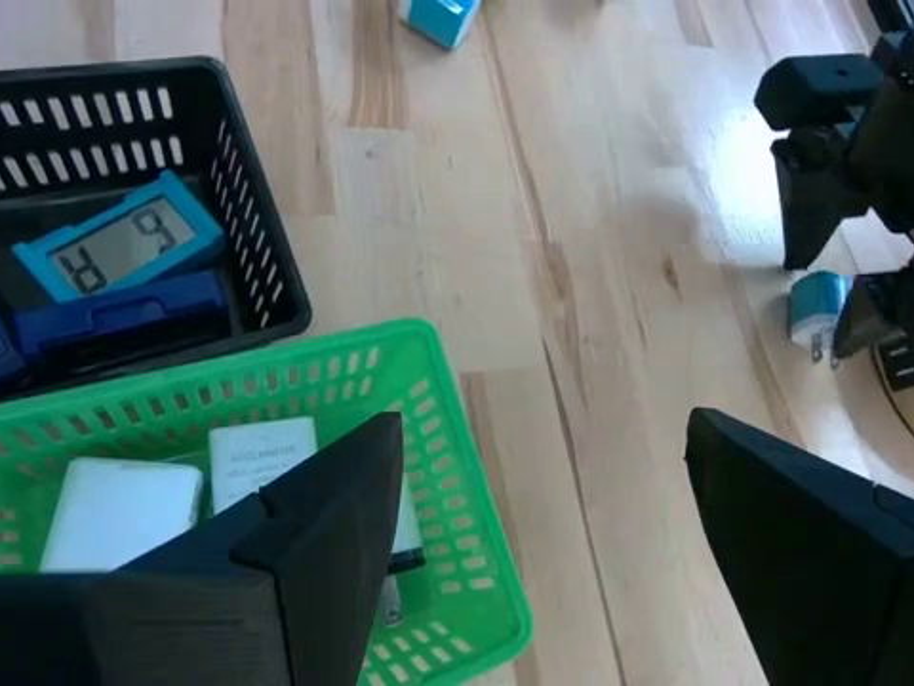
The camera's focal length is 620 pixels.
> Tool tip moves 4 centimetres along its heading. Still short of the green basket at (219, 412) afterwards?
Yes
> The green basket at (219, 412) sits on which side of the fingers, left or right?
left
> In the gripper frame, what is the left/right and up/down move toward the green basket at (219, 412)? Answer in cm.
10.5 to the left, 4.1 down
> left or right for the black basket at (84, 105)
left
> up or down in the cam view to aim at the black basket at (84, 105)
up
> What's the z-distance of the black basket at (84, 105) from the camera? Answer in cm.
21.7
